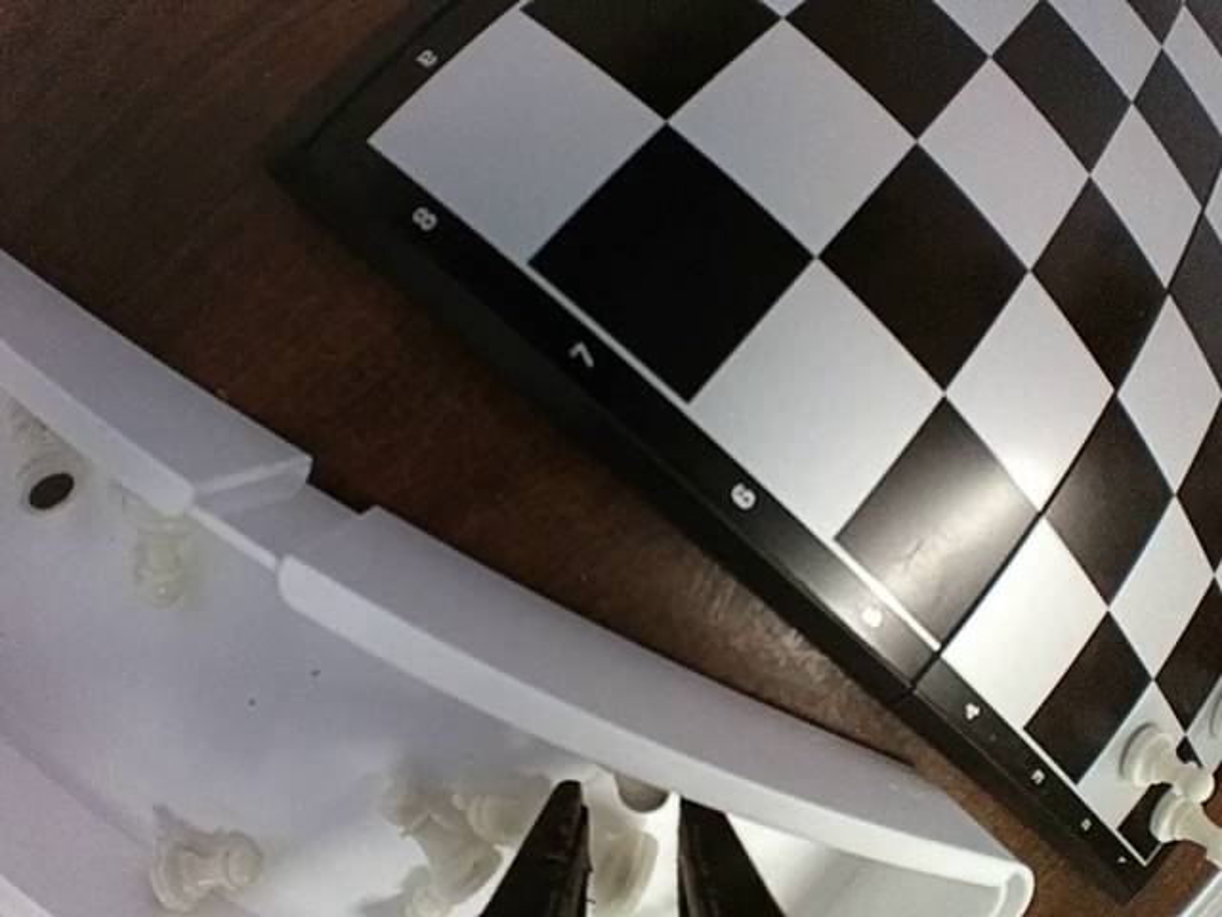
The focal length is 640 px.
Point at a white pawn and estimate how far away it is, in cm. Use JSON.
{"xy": [1152, 763], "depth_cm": 10.9}
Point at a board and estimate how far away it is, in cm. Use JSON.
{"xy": [863, 268], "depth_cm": 9.5}
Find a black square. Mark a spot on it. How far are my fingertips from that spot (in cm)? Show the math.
Where the fingertips would meet: at (636, 810), depth ≈ 9.3 cm
Black square: at (673, 258), depth ≈ 9.2 cm
Forward = object depth - fingertip depth = 9.2 - 9.3 = -0.1 cm
Right of the fingertips ≈ 0.5 cm
Down from the fingertips ≈ -8.5 cm
Distance = √(forward² + right² + down²) = √((-0.1)² + 0.5² + (-8.5)²) = 8.5 cm
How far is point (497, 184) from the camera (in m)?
0.09
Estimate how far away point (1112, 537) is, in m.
0.11
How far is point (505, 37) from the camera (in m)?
0.09
